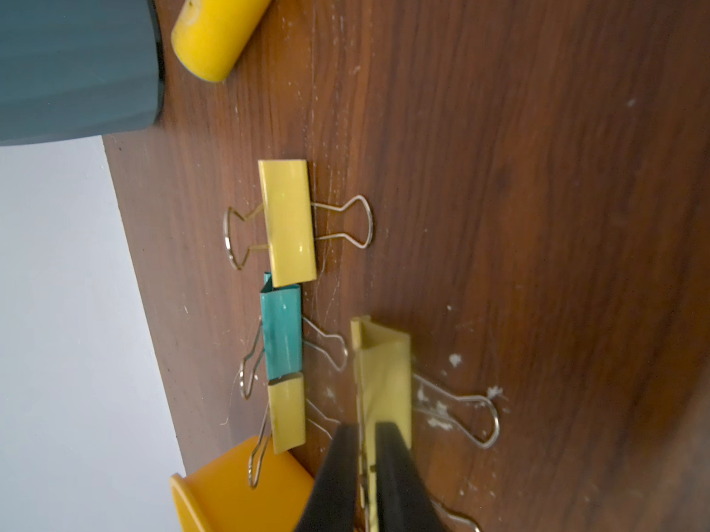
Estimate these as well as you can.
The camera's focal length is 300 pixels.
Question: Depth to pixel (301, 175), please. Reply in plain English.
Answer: The distance from the camera to pixel (301, 175) is 13.3 centimetres.

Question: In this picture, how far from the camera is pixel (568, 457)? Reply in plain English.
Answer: The camera depth at pixel (568, 457) is 9.2 centimetres.

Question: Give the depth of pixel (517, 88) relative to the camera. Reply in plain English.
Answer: The z-distance from the camera to pixel (517, 88) is 7.8 centimetres.

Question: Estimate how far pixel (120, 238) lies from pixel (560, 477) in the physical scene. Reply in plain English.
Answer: In the real scene, pixel (560, 477) and pixel (120, 238) are separated by 53.1 centimetres, point to point.

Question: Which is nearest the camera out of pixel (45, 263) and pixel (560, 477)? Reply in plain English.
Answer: Between pixel (560, 477) and pixel (45, 263), the nearer to the camera turns out to be pixel (560, 477).

